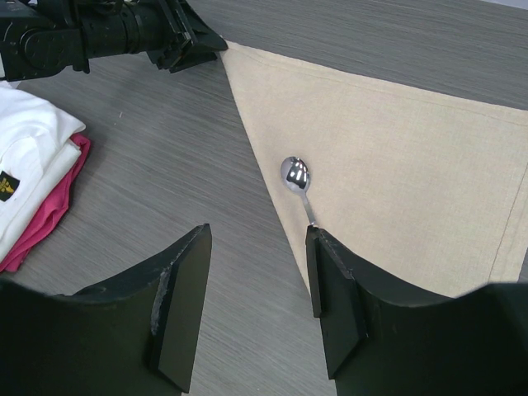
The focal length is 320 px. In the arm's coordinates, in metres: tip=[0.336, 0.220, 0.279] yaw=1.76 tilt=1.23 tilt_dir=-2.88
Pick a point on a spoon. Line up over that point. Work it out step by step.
Spoon: pixel (299, 184)
Where the gripper would land: (307, 284)
Error right in the picture ≈ -0.004 m
Error up in the picture ≈ 0.121 m
Picture right, in the arm's axes = (cos(yaw), sin(yaw)) = (cos(1.76), sin(1.76)) = (-0.188, 0.982)
Picture up, in the arm's axes = (-sin(yaw), cos(yaw)) = (-0.982, -0.188)
Move = error right * picture right + error up * picture up = -0.004 * (-0.188, 0.982) + 0.121 * (-0.982, -0.188) = (-0.118, -0.027) m
New position = tip + move = (0.336, 0.220) + (-0.118, -0.027) = (0.218, 0.193) m
Length of the move = sqrt((-0.118)^2 + (-0.027)^2) = 0.121 m
Already lined up (within 0.02 m)? 0.121 >= 0.02, so no
